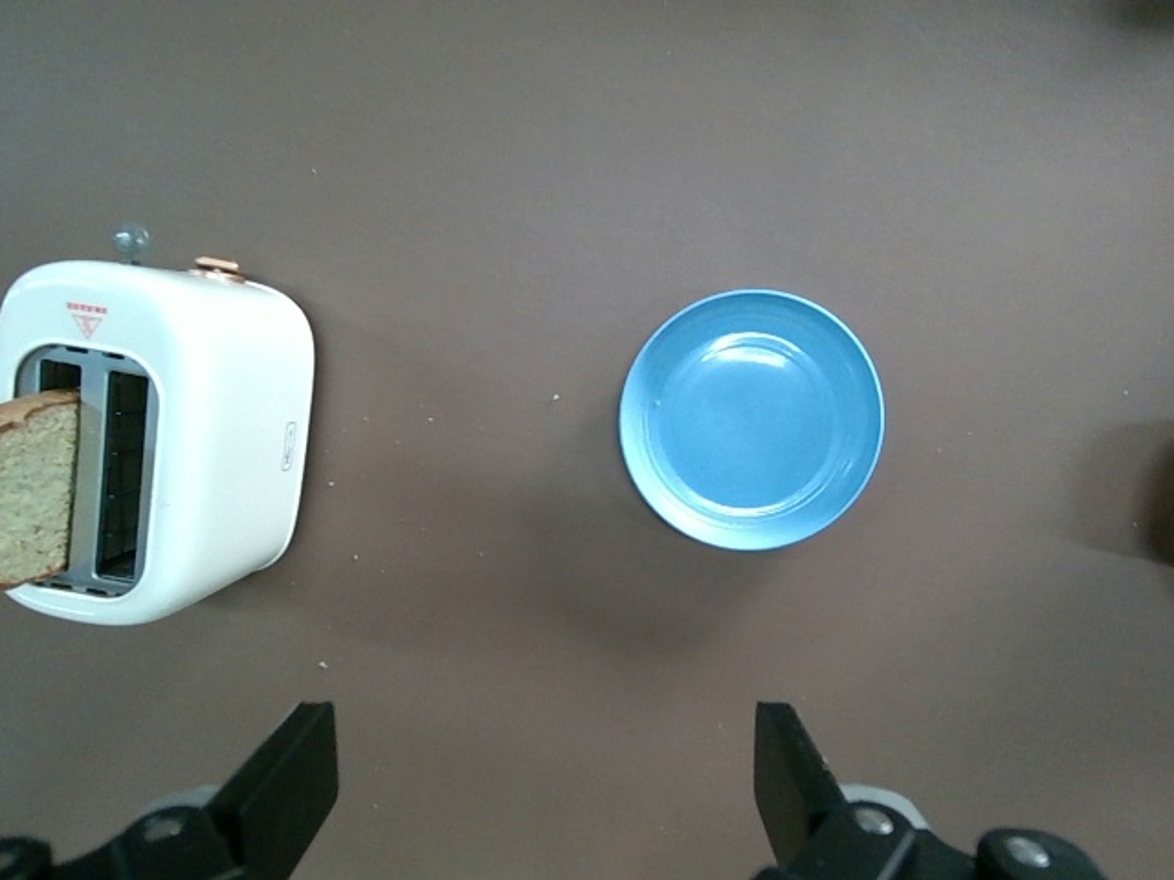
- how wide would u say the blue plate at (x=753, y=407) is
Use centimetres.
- About 19.7 cm
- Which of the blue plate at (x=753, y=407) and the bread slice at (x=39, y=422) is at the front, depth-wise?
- The bread slice
